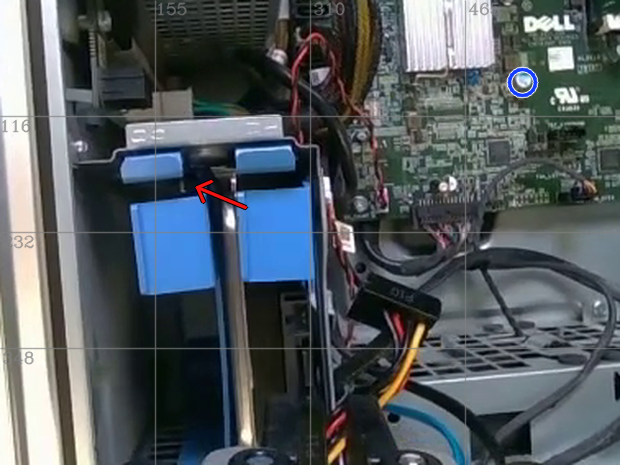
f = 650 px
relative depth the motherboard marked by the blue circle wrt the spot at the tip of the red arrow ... 14 centimeters
